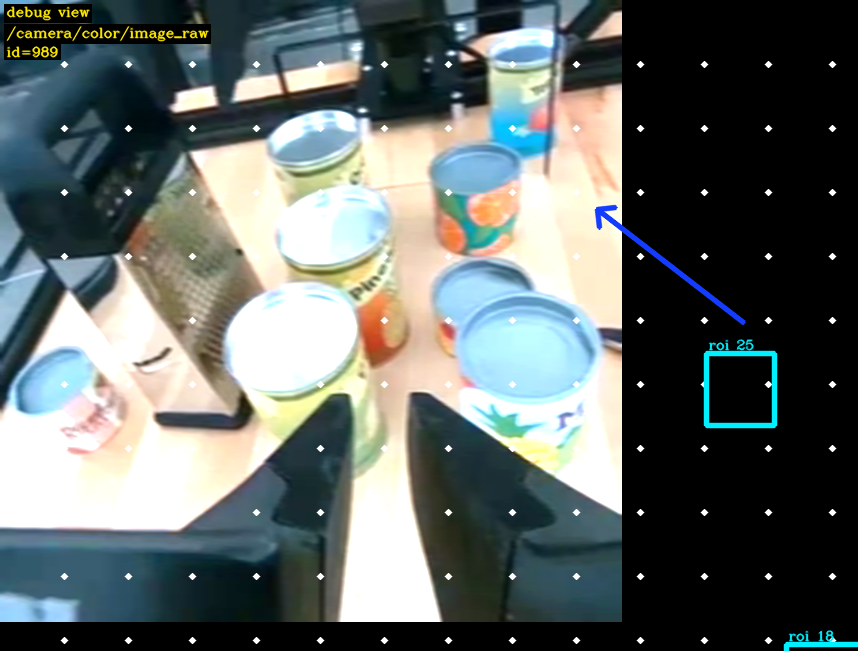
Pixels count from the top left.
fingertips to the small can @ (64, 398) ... 363mm
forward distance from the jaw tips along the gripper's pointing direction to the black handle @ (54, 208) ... 190mm
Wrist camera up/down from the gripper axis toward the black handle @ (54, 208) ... up
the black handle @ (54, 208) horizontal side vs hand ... left
